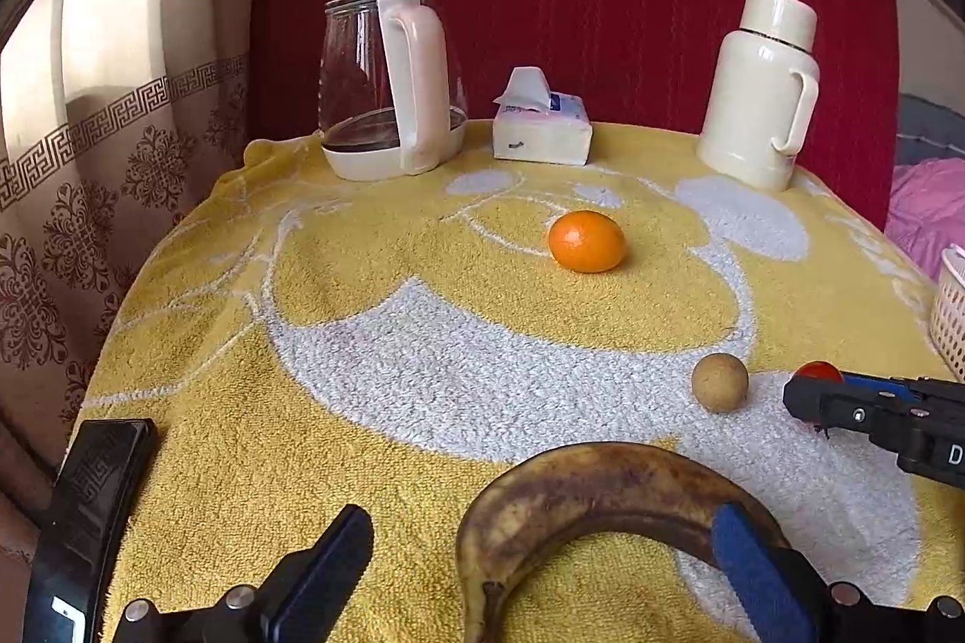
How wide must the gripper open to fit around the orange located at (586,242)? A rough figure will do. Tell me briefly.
Somewhere near 5 cm.
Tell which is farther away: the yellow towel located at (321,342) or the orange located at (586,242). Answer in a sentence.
The orange is the more distant one.
